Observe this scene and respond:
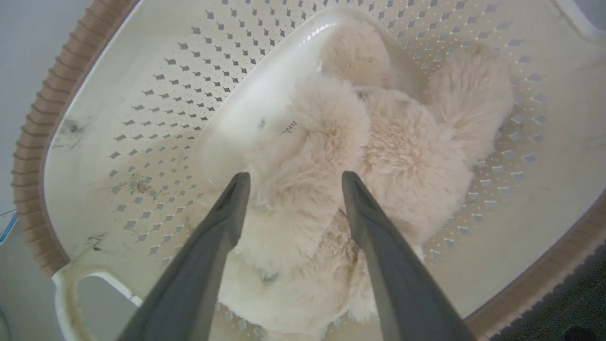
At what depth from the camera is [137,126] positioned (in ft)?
0.565

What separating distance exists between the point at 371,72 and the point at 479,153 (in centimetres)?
11.1

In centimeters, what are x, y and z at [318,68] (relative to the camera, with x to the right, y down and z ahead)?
(1.9, -10.1, 24.1)

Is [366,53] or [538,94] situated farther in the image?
[366,53]

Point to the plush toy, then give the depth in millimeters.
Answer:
(403, 156), 127 millimeters

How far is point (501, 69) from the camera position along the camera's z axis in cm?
14.3

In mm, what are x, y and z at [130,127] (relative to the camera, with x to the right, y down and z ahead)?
(-125, -27, 167)

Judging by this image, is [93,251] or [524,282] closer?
[524,282]

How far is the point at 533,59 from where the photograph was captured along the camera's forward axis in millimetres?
126

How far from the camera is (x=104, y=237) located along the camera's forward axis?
152mm

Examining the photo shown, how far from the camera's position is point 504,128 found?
0.159m

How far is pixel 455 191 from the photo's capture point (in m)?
0.131

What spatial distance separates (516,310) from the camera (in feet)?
0.346

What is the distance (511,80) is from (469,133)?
0.047 m

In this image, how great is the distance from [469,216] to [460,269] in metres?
0.038

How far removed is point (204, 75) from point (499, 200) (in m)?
0.235

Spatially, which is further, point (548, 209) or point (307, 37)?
point (307, 37)

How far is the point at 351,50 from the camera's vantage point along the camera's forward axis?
214mm
